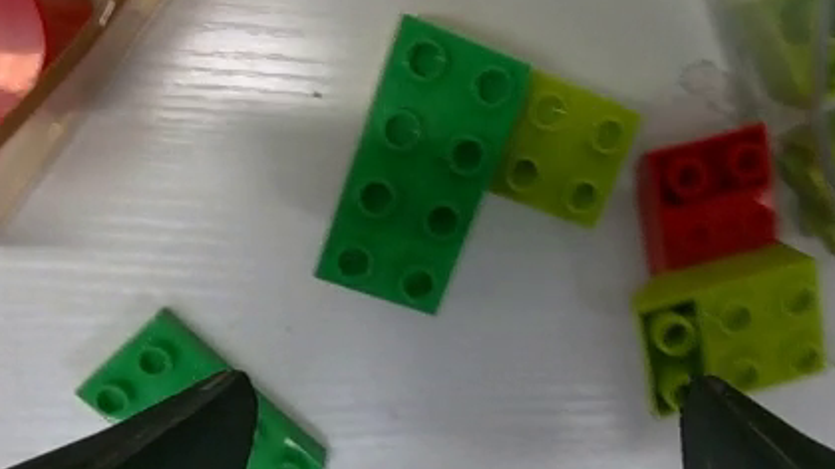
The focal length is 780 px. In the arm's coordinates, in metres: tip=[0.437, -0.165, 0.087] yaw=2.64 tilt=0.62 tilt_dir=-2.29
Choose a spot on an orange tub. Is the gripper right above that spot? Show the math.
Orange tub: pixel (64, 62)
Where the gripper would land: (430, 325)
Error right in the picture ~ -0.077 m
Error up in the picture ~ 0.061 m
Picture right, in the arm's axes = (cos(yaw), sin(yaw)) = (cos(2.64), sin(2.64)) = (-0.877, 0.481)
Picture up, in the arm's axes = (-sin(yaw), cos(yaw)) = (-0.481, -0.877)
Move = error right * picture right + error up * picture up = -0.077 * (-0.877, 0.481) + 0.061 * (-0.481, -0.877) = (0.038, -0.091) m
Goal = tip + move = (0.437, -0.165) + (0.038, -0.091) = (0.475, -0.256) m
Length of the move = sqrt(0.038**2 + (-0.091)**2) = 0.099 m
Lined up (within 0.02 m)? 0.099 >= 0.02, so no
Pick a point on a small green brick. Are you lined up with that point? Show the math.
Small green brick: pixel (154, 364)
Where the gripper would land: (430, 325)
Error right in the picture ~ -0.072 m
Error up in the picture ~ -0.016 m
Picture right, in the arm's axes = (cos(yaw), sin(yaw)) = (cos(2.64), sin(2.64)) = (-0.877, 0.481)
Picture up, in the arm's axes = (-sin(yaw), cos(yaw)) = (-0.481, -0.877)
Move = error right * picture right + error up * picture up = -0.072 * (-0.877, 0.481) + (-0.016) * (-0.481, -0.877) = (0.071, -0.021) m
Goal = tip + move = (0.437, -0.165) + (0.071, -0.021) = (0.508, -0.186) m
Length of the move = sqrt(0.071**2 + (-0.021)**2) = 0.074 m
Lined up (within 0.02 m)? 0.074 >= 0.02, so no
